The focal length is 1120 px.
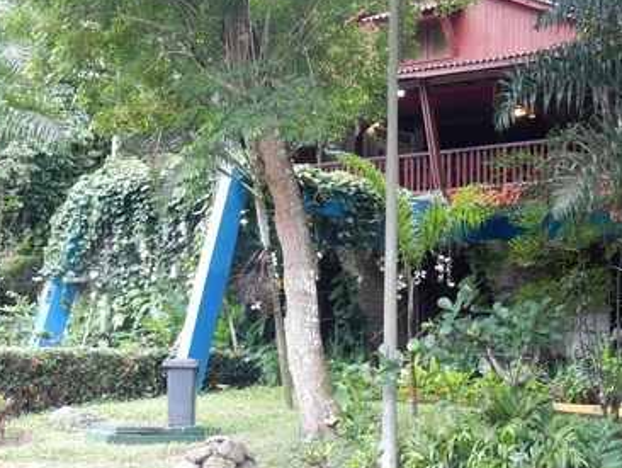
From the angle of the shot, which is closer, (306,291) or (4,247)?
(306,291)

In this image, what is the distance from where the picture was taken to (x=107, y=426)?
13.1 meters

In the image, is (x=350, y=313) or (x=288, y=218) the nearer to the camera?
(x=288, y=218)

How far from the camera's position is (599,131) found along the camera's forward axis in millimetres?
9982

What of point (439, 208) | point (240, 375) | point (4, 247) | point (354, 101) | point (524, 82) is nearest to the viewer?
point (524, 82)

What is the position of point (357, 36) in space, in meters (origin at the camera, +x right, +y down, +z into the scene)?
(0.51, -2.18, 12.25)

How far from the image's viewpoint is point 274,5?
36.0 ft

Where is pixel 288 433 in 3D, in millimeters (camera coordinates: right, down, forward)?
(-248, 2207, 12618)

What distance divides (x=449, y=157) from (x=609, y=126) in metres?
9.12

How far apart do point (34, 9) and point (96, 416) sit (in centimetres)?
532

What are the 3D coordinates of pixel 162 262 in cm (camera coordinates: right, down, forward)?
(-256, 49, 1959)

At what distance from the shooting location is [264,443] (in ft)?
39.4

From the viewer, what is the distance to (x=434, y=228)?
14.2 meters

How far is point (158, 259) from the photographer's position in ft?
64.4

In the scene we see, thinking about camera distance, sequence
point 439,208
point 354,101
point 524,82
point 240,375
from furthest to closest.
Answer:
1. point 240,375
2. point 439,208
3. point 354,101
4. point 524,82

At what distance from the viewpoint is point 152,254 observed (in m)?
19.7

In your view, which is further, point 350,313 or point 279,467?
point 350,313

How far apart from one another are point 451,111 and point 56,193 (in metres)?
11.1

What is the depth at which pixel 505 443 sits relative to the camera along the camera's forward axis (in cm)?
975

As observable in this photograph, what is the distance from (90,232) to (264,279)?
4356 mm

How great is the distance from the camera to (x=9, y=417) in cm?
1485

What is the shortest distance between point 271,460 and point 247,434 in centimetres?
161

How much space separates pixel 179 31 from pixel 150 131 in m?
1.90
